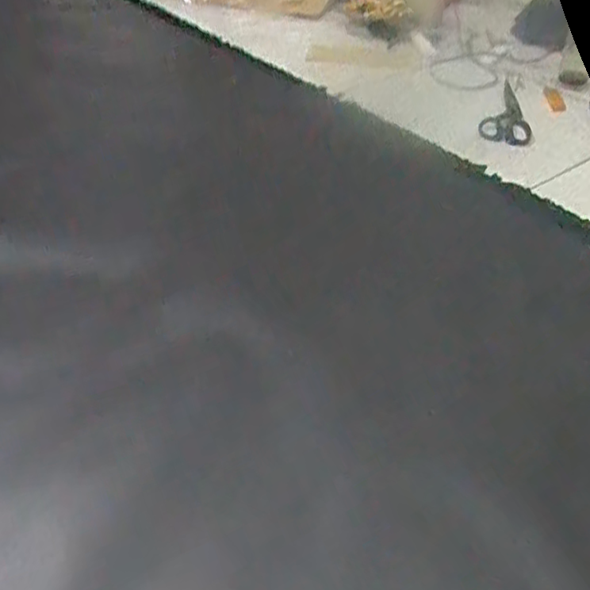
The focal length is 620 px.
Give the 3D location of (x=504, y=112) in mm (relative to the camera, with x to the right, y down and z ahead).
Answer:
(339, -295, 1006)

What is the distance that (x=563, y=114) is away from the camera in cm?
102.4

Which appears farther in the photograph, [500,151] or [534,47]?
[534,47]

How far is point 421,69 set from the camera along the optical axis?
4.072 feet

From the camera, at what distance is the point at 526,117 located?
1000mm

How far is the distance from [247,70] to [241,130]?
12.3 cm

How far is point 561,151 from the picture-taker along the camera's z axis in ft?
3.039

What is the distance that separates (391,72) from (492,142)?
1.240ft

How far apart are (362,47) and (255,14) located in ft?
0.771

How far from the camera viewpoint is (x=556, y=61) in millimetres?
1195

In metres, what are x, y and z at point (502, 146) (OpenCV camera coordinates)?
(0.313, -0.224, 0.939)

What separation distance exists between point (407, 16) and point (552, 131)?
540mm

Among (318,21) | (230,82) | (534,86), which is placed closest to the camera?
(534,86)

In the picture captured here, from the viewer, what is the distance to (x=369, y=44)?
1.317 m

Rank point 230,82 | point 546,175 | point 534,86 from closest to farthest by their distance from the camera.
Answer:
point 546,175 → point 534,86 → point 230,82

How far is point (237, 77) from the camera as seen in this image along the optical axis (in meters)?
1.244

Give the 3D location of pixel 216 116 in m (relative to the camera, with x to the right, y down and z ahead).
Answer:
(-0.159, -0.362, 1.266)

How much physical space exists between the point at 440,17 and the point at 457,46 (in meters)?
0.109

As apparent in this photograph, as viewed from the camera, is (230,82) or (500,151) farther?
(230,82)

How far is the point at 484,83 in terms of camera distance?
3.551 feet

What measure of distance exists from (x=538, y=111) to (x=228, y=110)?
0.601 metres

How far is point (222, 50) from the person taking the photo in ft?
3.835

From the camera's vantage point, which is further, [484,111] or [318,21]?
[318,21]
